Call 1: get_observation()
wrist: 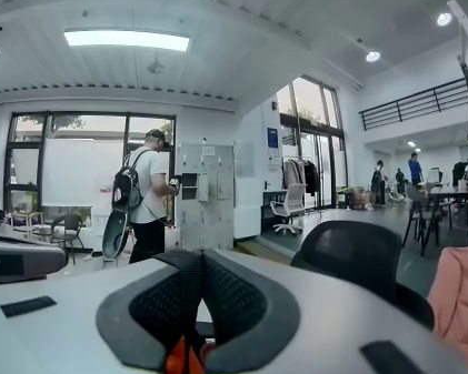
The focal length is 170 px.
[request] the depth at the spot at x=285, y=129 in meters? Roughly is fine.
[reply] Somewhere near 4.6 meters.
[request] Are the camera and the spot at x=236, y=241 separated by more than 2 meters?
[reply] Yes.
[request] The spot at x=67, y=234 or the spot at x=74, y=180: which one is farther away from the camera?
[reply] The spot at x=74, y=180 is deeper.
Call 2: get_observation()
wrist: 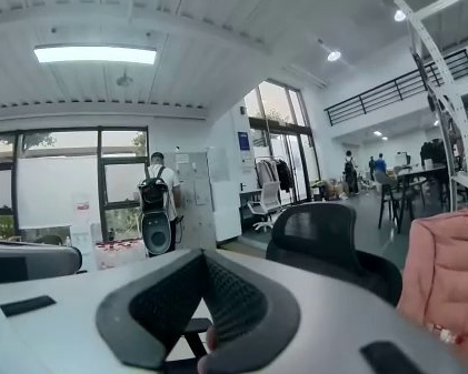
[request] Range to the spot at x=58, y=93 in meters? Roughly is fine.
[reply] It's roughly 1.5 meters from the lens.
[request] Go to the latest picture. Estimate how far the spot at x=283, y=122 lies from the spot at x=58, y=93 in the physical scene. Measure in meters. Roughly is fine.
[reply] I'd say 6.0 meters.
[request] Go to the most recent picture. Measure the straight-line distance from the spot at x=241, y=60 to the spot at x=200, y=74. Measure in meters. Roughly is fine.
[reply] I'd say 0.7 meters.
